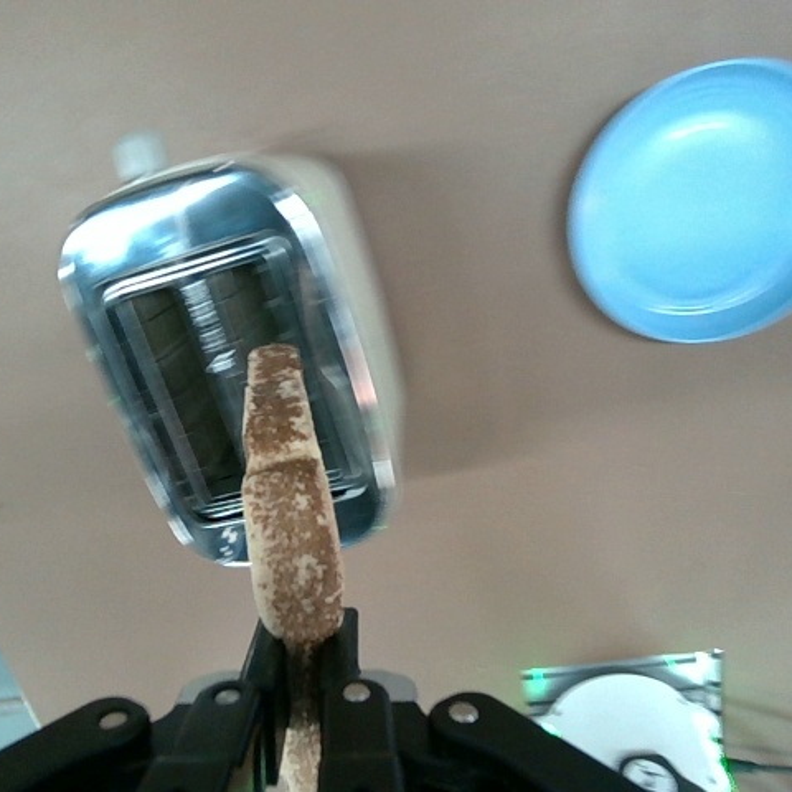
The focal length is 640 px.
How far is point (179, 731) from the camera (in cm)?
10.7
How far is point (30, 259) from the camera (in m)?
0.545
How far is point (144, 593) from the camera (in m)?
0.674
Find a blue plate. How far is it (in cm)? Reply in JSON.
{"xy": [716, 207], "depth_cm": 47.3}
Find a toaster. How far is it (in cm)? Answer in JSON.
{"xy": [221, 256], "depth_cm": 34.4}
